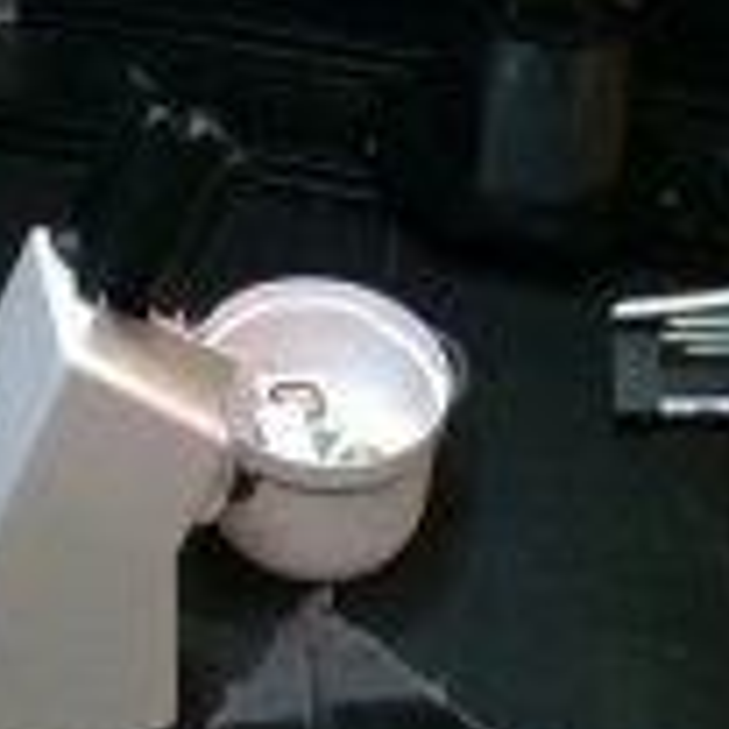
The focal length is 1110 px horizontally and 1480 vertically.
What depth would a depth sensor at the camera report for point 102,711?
approximately 42.5 centimeters
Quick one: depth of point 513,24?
approximately 67.1 centimeters
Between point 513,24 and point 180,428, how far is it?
approximately 36.6 centimeters
